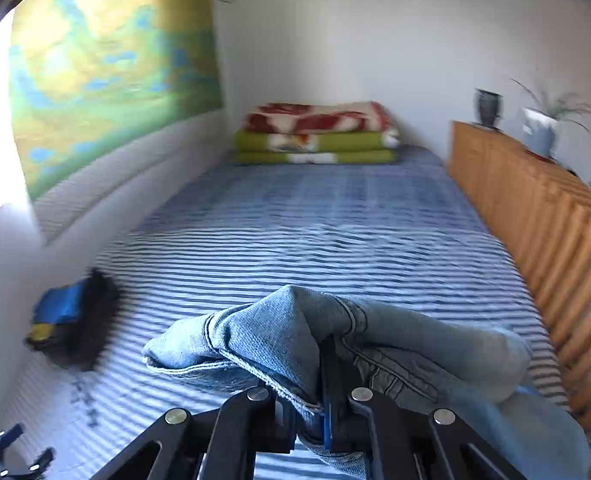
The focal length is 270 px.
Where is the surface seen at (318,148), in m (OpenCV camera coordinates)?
(0.114, -0.467, 1.294)

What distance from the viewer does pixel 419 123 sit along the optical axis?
146.9 cm

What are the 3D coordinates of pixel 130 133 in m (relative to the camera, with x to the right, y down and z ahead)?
(-0.733, -0.496, 0.949)

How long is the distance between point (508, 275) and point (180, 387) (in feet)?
2.498

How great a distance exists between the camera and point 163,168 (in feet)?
3.907

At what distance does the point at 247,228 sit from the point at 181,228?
265 mm

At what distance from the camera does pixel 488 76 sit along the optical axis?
3.658 feet

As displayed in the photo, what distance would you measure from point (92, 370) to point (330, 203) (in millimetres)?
858

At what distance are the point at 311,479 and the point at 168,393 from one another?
0.277 meters

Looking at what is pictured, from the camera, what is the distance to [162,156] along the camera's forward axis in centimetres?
117.7

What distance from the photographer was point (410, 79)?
1.341 meters

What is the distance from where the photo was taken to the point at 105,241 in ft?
2.906

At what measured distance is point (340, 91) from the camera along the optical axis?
152.8cm

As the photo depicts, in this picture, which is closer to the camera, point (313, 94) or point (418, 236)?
point (418, 236)

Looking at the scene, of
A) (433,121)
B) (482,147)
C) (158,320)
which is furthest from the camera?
(433,121)

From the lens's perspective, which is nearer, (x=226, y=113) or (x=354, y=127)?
(x=354, y=127)

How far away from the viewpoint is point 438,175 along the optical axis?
3.501 feet

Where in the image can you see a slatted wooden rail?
(567, 250)
